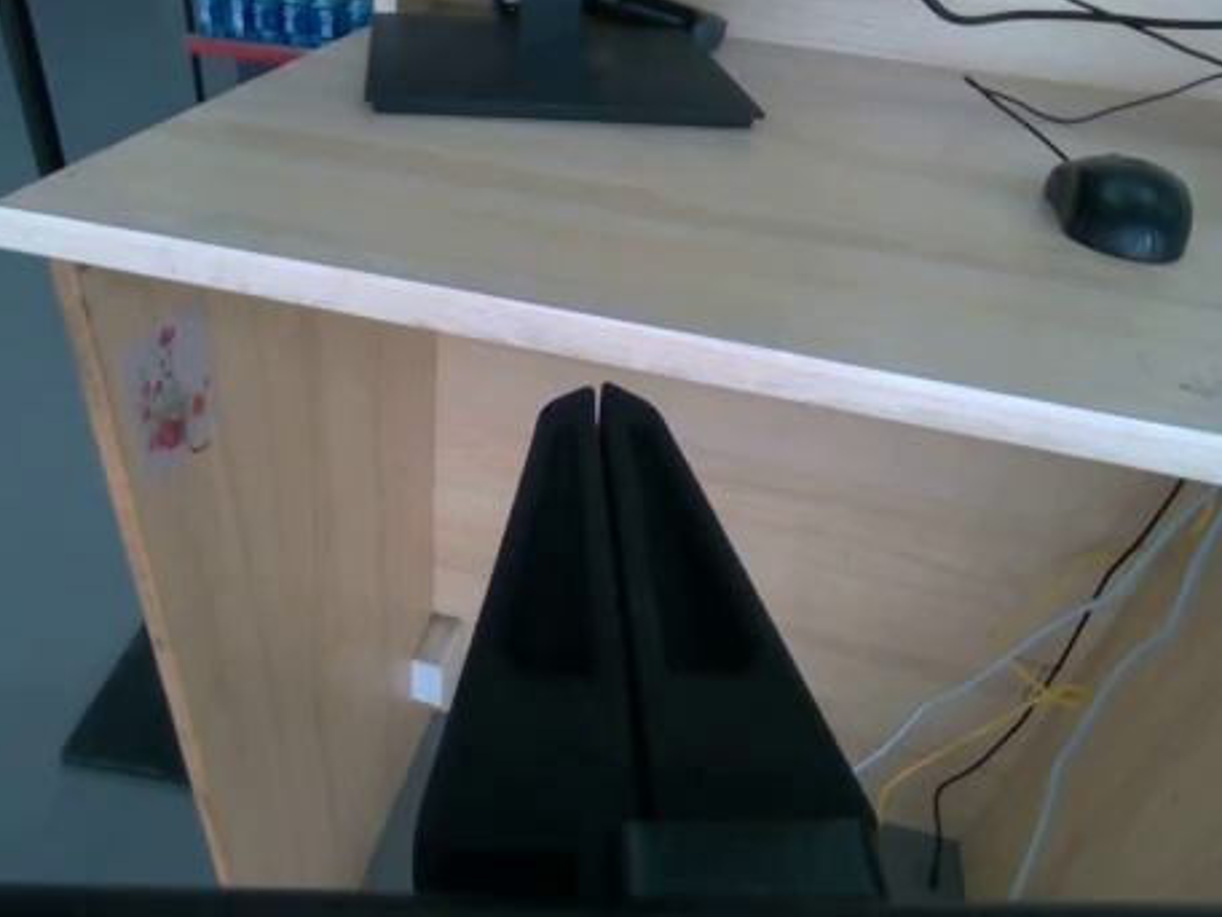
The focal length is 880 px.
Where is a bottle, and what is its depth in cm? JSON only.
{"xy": [296, 4], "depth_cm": 194.5}
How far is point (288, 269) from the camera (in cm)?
32.4
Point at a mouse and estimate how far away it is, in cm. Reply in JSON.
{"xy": [1116, 194], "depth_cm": 40.1}
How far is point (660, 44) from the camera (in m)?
0.586
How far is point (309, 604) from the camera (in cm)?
69.7
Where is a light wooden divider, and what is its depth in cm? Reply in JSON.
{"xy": [277, 529], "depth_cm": 60.7}
